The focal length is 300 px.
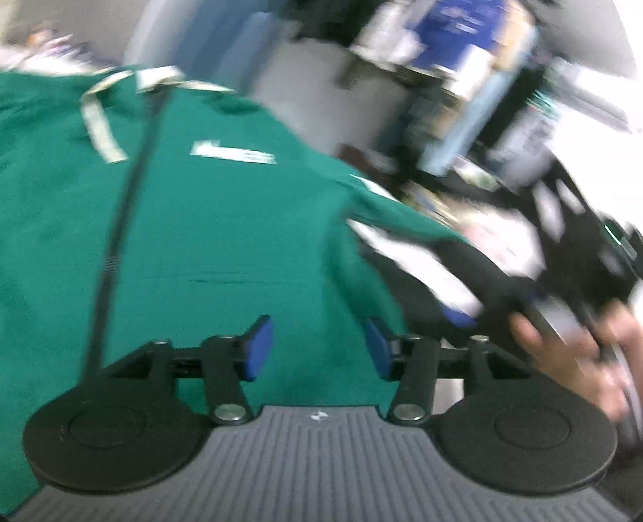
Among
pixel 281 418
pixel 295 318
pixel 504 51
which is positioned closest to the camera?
pixel 281 418

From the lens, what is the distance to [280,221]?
13.01 inches

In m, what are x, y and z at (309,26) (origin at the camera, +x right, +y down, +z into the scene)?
(-0.045, -0.953, 0.962)

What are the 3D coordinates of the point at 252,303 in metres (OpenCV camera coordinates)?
(-0.056, 0.034, 0.241)

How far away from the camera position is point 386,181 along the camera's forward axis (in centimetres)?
198.7

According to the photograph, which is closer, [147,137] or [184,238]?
[184,238]

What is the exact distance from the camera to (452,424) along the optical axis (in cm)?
5.5

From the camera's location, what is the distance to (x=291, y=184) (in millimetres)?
395

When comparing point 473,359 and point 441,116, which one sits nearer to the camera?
point 473,359

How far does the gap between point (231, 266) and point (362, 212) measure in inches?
10.65

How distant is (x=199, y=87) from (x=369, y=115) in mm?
2060

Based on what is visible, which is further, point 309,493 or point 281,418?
point 281,418

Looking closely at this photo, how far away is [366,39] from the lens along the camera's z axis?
127.3 centimetres

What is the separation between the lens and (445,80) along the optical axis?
113.6 centimetres

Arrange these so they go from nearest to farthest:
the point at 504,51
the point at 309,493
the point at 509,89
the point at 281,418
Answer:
the point at 309,493 < the point at 281,418 < the point at 504,51 < the point at 509,89

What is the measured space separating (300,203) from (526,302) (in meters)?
0.276

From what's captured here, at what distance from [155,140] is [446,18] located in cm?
157.0

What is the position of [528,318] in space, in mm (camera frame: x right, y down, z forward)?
(145, 41, 174)

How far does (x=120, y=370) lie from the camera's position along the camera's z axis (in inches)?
2.90

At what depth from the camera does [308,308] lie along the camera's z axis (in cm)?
26.1

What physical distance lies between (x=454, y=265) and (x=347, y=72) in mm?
1692

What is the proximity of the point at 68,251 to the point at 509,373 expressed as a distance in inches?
11.35

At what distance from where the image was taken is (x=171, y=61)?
1477 mm
